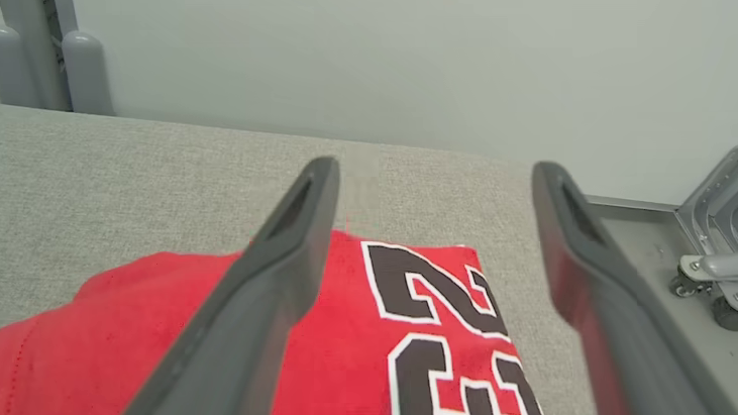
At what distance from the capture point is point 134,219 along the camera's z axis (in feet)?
0.95

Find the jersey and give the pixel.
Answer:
(363,394)

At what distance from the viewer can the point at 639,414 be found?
0.06 m

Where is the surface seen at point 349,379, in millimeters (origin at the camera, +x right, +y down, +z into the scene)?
(-6, 60, 187)

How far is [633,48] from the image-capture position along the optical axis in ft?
2.02

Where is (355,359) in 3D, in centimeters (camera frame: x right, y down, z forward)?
(-0.4, 5.5, 19.1)

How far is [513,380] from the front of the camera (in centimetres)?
21.0

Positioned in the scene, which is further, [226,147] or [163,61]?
[163,61]

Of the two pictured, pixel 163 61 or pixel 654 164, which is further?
pixel 654 164

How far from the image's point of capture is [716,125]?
72.9 cm

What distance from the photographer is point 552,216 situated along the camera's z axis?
89 millimetres

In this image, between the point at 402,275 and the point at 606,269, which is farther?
the point at 402,275

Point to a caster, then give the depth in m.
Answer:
(736, 316), 0.693 m

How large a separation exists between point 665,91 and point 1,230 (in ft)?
2.49

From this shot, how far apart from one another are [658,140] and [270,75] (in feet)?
2.00

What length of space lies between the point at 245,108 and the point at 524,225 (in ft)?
1.48

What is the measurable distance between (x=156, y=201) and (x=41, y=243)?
2.23 inches

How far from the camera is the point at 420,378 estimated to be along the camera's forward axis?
191mm

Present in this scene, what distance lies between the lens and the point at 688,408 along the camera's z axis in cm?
5.7
